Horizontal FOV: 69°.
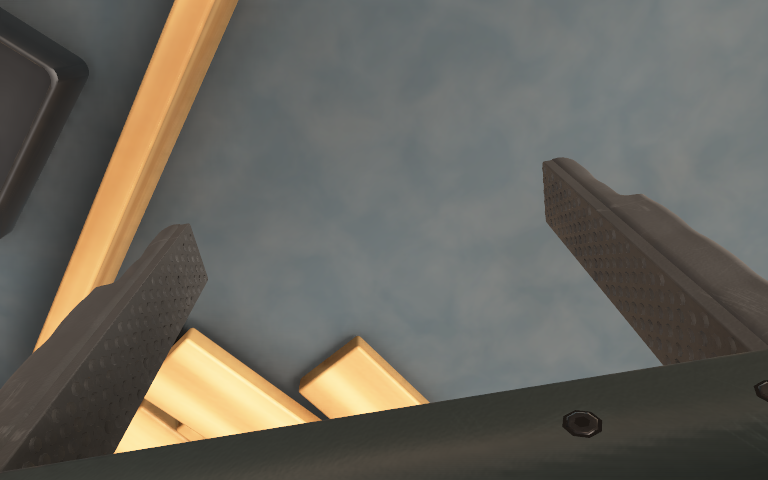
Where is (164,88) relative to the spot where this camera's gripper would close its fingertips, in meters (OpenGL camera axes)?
(-0.127, 0.084, -0.129)

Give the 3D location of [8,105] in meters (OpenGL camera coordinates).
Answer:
(-0.270, 0.097, -0.404)

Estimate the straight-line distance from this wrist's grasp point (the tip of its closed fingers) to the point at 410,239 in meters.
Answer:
0.25

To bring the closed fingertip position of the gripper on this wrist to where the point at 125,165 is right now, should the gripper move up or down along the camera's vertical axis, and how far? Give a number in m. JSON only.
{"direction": "up", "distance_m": 0.040}

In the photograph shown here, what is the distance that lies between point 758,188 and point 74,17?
0.53 metres

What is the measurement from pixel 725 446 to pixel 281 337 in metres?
0.45

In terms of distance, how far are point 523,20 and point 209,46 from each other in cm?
21.7

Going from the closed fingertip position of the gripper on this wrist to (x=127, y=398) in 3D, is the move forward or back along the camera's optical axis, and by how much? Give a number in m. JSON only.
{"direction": "back", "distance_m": 0.065}

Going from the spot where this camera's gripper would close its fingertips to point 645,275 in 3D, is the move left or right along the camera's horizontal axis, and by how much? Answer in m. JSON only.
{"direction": "right", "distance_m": 0.065}

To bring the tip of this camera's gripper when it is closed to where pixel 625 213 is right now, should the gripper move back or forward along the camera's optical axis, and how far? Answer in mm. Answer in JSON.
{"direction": "back", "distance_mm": 61}

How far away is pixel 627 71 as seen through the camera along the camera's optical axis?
1.358 feet

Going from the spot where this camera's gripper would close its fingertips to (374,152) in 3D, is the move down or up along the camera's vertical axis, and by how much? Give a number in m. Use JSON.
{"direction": "up", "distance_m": 0.060}

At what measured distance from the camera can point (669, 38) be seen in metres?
0.41

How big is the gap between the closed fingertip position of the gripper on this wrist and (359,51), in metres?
0.23

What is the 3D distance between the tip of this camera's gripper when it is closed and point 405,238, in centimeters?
25.3

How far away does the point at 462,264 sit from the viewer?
47.2 centimetres

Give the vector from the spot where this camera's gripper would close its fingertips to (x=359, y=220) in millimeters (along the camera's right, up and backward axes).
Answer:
(-15, 9, -245)

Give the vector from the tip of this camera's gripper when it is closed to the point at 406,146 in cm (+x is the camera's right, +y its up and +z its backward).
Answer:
(2.2, 6.5, -22.2)

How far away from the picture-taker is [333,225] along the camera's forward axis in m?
0.45

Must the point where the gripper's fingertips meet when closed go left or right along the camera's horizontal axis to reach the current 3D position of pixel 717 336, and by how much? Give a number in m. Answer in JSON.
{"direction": "right", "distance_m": 0.066}
